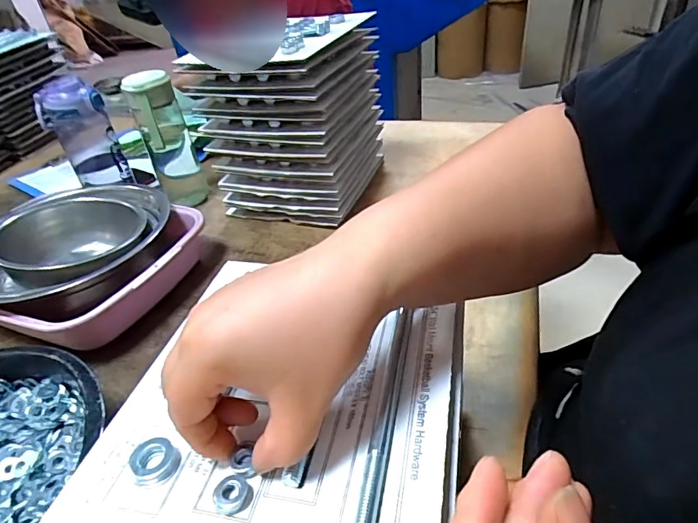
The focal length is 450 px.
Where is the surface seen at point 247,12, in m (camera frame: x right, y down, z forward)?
(-0.243, -0.598, 1.089)

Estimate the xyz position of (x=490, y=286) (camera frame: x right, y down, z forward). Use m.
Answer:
(0.089, 0.016, 0.286)

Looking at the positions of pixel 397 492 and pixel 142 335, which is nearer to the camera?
pixel 397 492

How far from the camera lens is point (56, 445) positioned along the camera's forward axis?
1.208 feet

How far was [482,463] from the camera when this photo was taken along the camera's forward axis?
0.160 metres

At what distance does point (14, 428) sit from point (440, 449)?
37.2 centimetres

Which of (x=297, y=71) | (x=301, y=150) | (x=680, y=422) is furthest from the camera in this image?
(x=301, y=150)

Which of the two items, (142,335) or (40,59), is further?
(40,59)

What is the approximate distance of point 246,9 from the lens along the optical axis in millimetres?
1081

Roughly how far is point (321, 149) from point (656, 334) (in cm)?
44.7

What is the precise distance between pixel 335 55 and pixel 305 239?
0.241 metres

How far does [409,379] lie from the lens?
26.6 centimetres

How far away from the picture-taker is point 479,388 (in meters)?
0.415

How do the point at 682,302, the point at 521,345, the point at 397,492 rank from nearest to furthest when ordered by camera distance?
the point at 682,302
the point at 397,492
the point at 521,345

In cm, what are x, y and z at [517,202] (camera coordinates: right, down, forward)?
(9.3, -3.2, 25.0)

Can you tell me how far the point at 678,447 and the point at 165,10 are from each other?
1.309 metres

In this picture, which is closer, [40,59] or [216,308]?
[216,308]

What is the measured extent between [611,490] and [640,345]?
6.4cm

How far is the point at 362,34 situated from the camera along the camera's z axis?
0.637 metres

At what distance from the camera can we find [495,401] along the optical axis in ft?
1.326

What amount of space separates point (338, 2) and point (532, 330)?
0.842 meters

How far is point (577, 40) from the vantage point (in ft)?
7.601

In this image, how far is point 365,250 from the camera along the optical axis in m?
0.215
